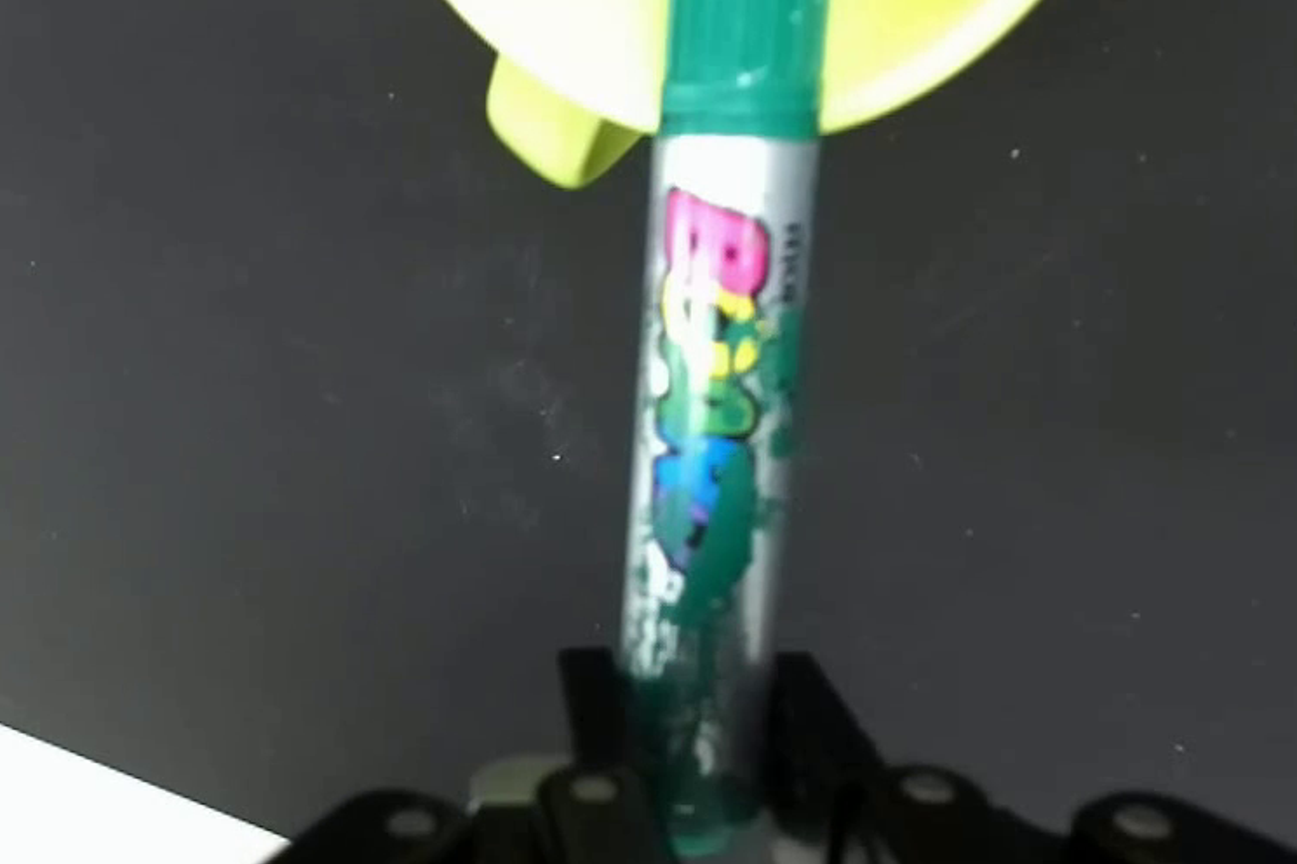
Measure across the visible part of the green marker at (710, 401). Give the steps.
True size ~ 1.7 cm
Edge pixels: (639, 397), (795, 407)
Apparent size = sqrt((795 - 639)**2 + (407 - 397)**2) = 156 px
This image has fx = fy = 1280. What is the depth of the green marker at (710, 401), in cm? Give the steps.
Distance from the camera = focal length * true size / apparent size = 1280 * 1.7 / 156 = 13.9 cm
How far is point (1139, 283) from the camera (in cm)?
23.4
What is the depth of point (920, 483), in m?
0.290
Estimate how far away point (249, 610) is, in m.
0.514
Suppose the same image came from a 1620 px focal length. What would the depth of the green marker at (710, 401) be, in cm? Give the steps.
Distance from the camera = focal length * true size / apparent size = 1620 * 1.7 / 156 = 17.7 cm
